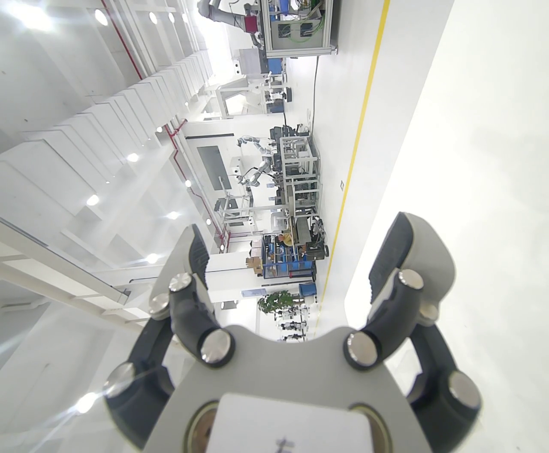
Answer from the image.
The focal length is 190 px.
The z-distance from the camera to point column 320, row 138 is 384.4 cm.
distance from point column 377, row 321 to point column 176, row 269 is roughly 9.0 cm
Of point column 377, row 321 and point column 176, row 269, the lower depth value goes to point column 377, row 321.
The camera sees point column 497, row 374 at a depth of 21.5 cm.
